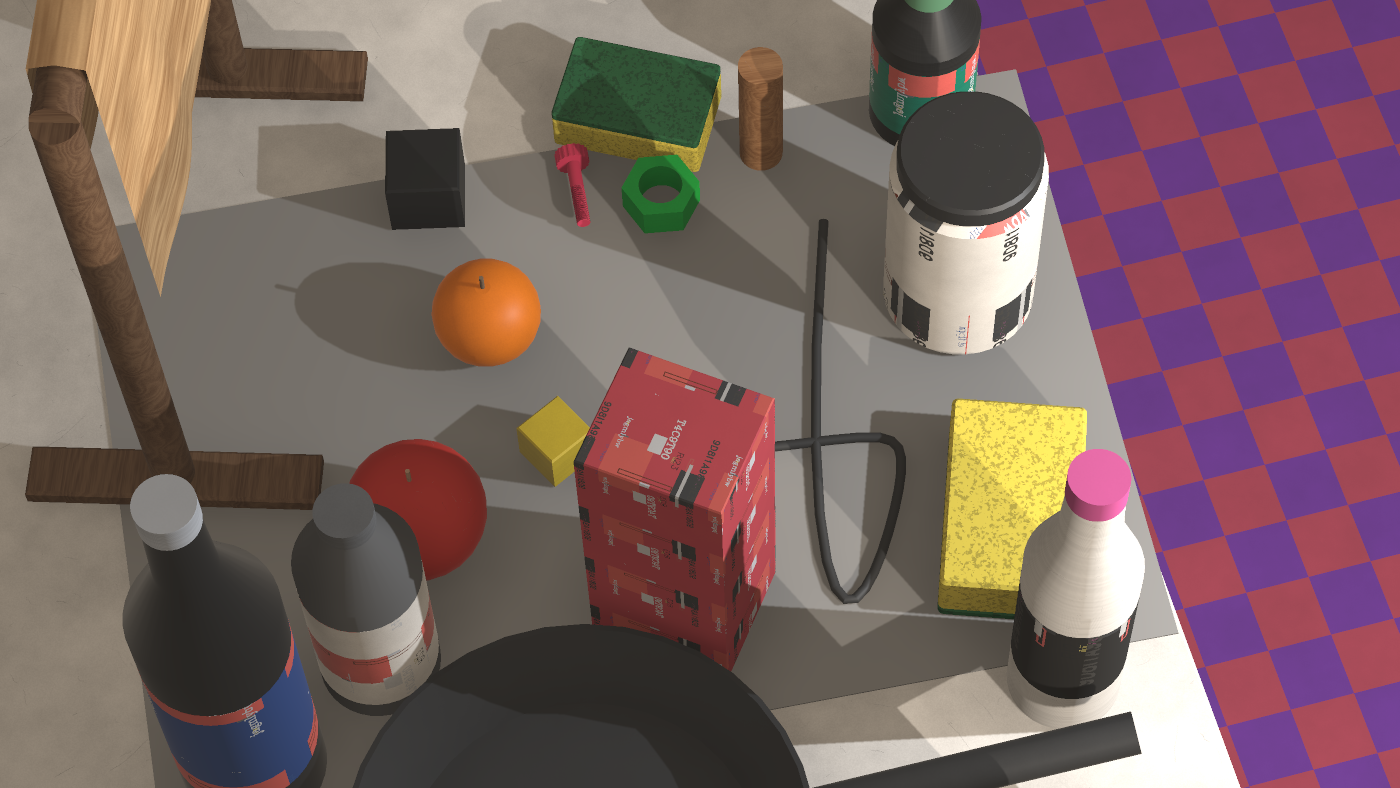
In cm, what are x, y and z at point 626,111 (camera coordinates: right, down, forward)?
(-4.2, -16.1, 193.9)

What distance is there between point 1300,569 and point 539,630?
3.188 ft

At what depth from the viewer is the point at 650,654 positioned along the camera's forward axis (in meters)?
1.77

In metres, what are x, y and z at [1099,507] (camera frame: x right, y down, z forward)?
(0.187, 0.053, 1.592)

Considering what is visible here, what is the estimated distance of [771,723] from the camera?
1.74 metres

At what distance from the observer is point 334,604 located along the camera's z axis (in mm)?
1686

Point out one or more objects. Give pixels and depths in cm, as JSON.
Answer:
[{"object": "jar", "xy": [964, 222], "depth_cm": 177.2}]

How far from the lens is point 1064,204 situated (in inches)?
107.81

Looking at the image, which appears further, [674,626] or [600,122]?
[600,122]

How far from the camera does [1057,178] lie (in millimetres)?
2750

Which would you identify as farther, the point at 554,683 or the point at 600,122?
the point at 600,122

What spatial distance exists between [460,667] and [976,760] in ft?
0.89

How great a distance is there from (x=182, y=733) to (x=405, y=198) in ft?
1.25

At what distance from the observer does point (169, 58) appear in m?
1.72

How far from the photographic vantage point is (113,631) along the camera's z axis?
1825 mm

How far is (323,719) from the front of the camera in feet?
5.90

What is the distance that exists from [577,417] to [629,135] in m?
0.19
